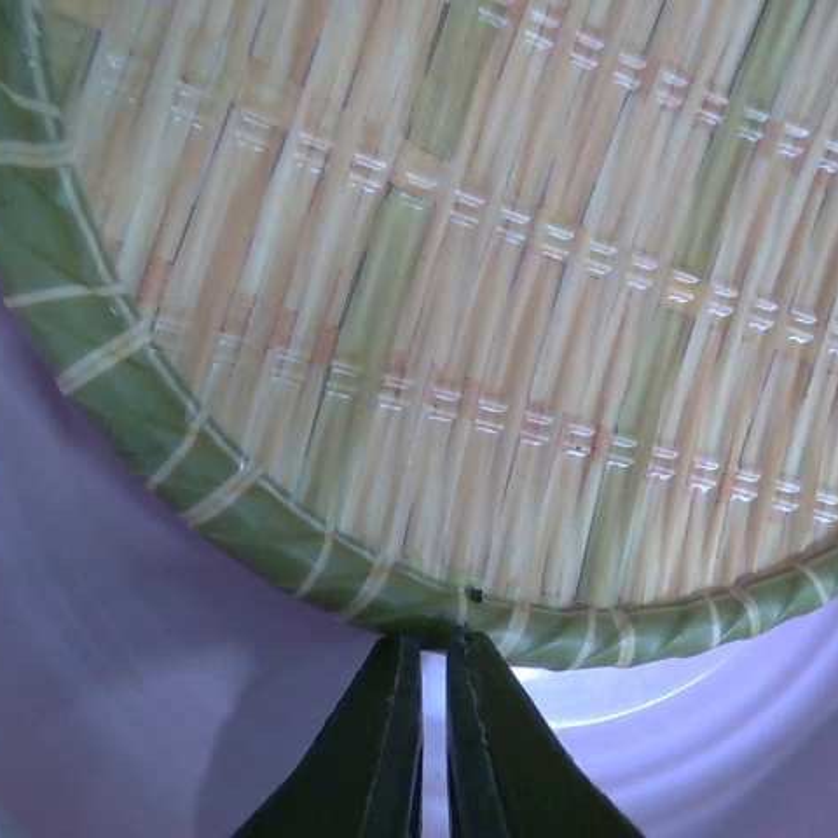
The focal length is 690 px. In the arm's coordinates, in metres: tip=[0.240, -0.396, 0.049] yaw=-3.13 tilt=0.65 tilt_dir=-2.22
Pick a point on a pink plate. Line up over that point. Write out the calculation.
Pink plate: pixel (75, 664)
Where the gripper would land: (433, 674)
Gap right in the image ~ -0.045 m
Gap up in the image ~ 0.006 m
Image right, in the arm's axes = (cos(yaw), sin(yaw)) = (cos(-3.13), sin(-3.13)) = (-1.000, -0.012)
Image up, in the arm's axes = (-sin(yaw), cos(yaw)) = (0.012, -1.000)
Move = gap right * image right + gap up * image up = -0.045 * (-1.000, -0.012) + 0.006 * (0.012, -1.000) = (0.045, -0.005) m
New position = tip + move = (0.240, -0.396) + (0.045, -0.005) = (0.285, -0.401) m
Distance to move = sqrt(0.045**2 + (-0.005)**2) = 0.045 m
Lined up to begin with (within 0.02 m)? 0.045 >= 0.02, so no
